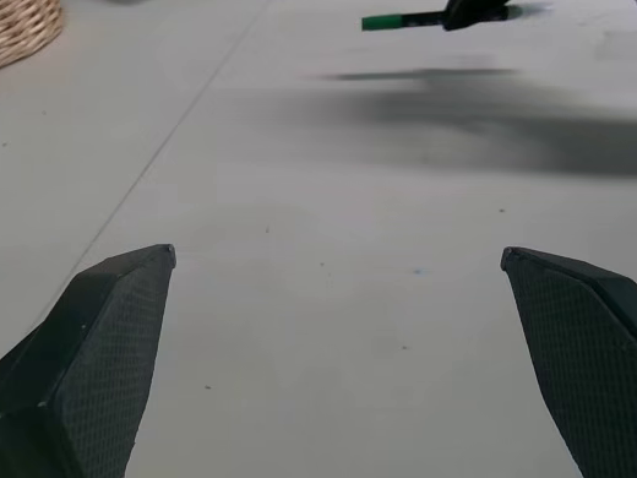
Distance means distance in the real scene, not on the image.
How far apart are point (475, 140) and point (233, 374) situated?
0.699ft

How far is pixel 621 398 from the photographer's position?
6.8 cm

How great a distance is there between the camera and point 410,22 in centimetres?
37.7

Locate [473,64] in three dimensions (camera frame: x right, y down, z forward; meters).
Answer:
(0.123, -0.139, 0.386)

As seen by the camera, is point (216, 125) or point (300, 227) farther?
point (216, 125)

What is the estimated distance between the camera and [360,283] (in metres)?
0.246

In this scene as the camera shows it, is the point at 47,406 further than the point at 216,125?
No

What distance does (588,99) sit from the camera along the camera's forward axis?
340 millimetres

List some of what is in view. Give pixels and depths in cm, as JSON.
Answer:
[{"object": "marker", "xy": [412, 20], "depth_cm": 37.7}]

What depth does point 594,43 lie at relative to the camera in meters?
0.399

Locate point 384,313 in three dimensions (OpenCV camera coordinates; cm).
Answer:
(3.1, 3.5, 23.4)

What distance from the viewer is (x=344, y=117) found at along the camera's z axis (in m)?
0.352

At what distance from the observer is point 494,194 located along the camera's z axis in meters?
0.281

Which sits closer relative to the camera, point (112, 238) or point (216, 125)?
point (112, 238)

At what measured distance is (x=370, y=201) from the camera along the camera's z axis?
287 millimetres

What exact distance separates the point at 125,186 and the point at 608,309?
310 millimetres

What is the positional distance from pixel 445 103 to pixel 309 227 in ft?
0.498

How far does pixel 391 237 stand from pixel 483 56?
0.215 meters
